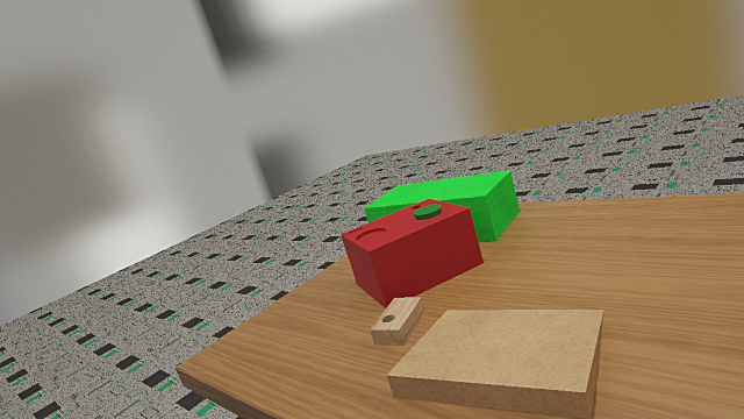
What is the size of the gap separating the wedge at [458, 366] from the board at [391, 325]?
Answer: 23 millimeters.
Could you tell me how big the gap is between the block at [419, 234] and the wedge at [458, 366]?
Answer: 60 millimeters.
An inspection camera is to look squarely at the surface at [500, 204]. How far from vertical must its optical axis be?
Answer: 90°.
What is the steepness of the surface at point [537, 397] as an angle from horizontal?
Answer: 90°.
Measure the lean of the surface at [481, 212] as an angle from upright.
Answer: 0°.
